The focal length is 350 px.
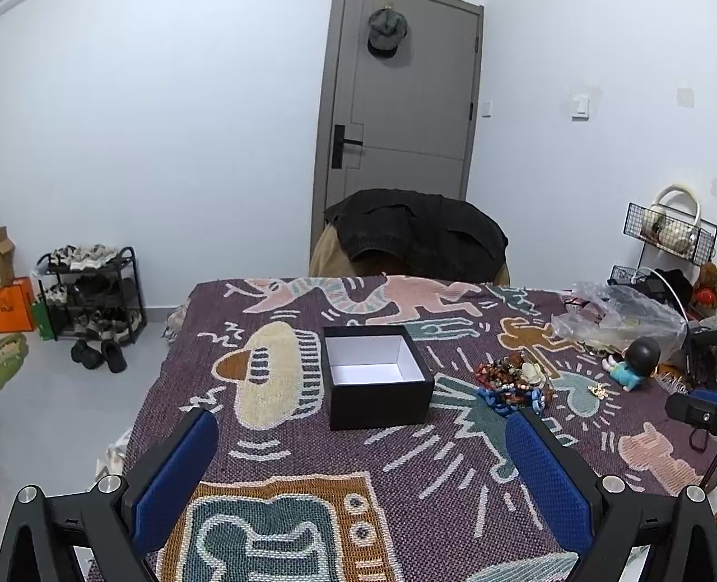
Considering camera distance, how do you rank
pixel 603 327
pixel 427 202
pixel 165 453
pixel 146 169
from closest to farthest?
pixel 165 453
pixel 603 327
pixel 427 202
pixel 146 169

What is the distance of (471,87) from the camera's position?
1.70 m

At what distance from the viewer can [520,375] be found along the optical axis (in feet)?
1.33

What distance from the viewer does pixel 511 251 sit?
155.0cm

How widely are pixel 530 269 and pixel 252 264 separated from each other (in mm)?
1448

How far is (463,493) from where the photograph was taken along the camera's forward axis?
26.6 centimetres

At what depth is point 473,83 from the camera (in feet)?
5.55

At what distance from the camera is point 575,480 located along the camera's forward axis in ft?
0.21

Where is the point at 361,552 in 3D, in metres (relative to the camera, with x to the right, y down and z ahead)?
(0.002, 0.200, 0.209)

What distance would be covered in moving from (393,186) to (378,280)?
1330 mm

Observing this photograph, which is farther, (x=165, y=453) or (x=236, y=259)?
(x=236, y=259)

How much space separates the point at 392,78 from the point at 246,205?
3.450ft

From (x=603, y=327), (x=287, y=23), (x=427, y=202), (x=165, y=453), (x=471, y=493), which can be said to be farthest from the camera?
(x=287, y=23)

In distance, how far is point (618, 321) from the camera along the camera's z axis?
470mm

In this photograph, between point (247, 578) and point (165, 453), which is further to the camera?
point (247, 578)

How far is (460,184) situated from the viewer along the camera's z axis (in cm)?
194.3

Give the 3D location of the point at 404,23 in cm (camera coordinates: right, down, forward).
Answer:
(23.3, -140.3, 138.8)

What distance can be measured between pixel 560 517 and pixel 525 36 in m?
1.93

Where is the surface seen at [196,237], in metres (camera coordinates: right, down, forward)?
(-0.889, -0.302, 1.737)

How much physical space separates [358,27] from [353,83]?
1.139ft

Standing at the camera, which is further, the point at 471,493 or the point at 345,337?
the point at 345,337

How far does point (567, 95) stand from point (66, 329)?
9.307ft

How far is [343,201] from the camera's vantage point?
0.91 metres
